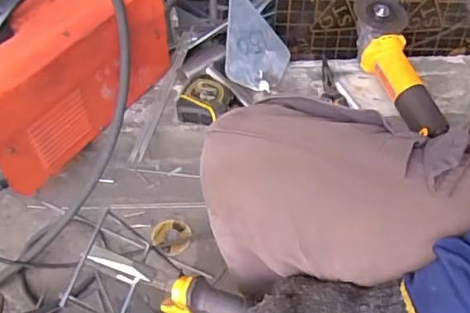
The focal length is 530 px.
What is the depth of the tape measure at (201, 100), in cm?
85.8
